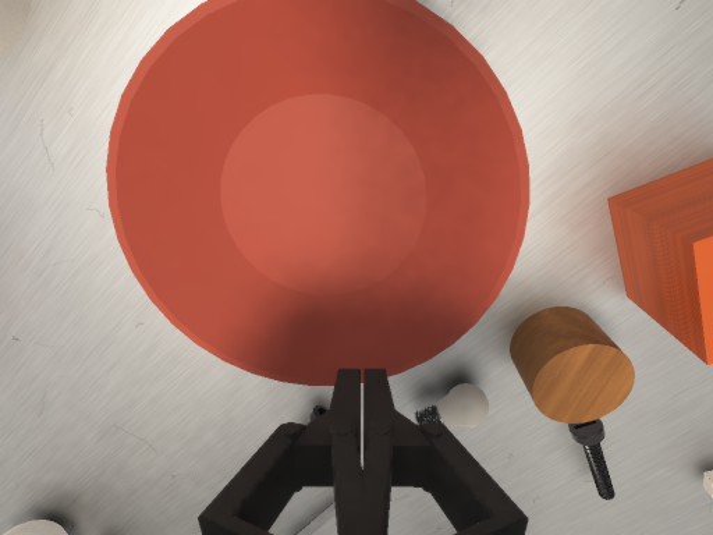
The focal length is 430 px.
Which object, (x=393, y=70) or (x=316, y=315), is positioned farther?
(x=316, y=315)

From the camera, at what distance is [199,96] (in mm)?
140

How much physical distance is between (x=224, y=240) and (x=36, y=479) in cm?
18.9

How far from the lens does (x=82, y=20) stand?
0.14 m

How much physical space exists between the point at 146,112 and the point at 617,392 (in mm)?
200

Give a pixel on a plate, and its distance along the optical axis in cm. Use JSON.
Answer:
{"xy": [318, 184], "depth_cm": 16.2}

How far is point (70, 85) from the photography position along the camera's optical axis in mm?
152

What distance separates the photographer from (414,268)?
0.17 meters

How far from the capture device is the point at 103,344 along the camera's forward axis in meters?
0.20

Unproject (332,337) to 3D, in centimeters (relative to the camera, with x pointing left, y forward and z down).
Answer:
(1.0, 17.9, 2.9)

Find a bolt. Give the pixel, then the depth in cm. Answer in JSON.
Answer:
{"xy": [593, 453], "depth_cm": 20.9}

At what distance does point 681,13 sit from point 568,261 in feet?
0.30

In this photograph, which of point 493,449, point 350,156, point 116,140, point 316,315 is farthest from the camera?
point 493,449

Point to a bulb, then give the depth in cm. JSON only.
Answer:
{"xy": [457, 408], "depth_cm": 19.1}

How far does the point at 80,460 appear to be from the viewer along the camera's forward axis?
22.9 centimetres

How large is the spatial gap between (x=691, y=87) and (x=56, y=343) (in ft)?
0.91

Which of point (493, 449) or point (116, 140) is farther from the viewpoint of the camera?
point (493, 449)

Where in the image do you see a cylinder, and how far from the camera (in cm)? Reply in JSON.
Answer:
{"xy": [570, 365], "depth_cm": 16.6}

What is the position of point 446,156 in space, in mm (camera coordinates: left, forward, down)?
(-32, 152, -39)

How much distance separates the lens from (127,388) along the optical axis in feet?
0.68

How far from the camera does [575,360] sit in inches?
6.49
